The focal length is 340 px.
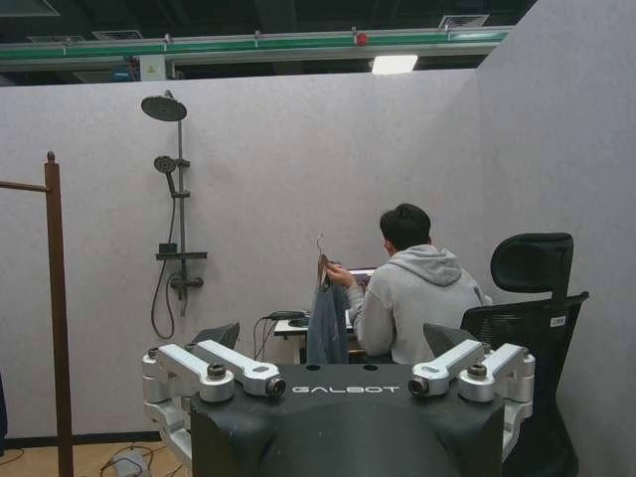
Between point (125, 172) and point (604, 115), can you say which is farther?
point (125, 172)

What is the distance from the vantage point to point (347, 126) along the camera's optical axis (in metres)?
2.039

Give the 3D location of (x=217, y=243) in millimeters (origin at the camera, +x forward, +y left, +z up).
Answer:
(2011, 575, -37)

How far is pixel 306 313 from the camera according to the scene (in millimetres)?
1805

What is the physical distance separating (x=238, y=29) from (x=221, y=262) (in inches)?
121.34

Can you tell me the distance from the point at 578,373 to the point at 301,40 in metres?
3.517

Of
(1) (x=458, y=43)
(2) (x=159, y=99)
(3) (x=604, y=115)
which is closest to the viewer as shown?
(3) (x=604, y=115)

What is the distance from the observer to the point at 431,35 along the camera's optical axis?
127.83 inches

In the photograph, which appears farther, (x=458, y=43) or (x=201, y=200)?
(x=458, y=43)

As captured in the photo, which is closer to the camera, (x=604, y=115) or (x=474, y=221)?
(x=604, y=115)

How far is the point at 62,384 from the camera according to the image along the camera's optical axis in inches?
56.30

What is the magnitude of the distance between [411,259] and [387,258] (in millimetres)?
838

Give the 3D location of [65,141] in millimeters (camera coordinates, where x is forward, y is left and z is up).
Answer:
(2009, 1477, 567)

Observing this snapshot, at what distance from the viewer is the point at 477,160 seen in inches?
80.14

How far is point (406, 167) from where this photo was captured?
6.676ft

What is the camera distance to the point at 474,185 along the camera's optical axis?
203.1 cm

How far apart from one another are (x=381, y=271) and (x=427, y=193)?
1014 millimetres

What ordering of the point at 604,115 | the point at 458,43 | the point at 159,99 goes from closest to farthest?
the point at 604,115 → the point at 159,99 → the point at 458,43

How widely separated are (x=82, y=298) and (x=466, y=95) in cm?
255.6

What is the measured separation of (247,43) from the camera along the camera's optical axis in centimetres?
350.3

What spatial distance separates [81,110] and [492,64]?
7.700ft

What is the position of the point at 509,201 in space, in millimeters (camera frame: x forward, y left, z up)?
(1732, -980, 184)

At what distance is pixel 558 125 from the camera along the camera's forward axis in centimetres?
137.5
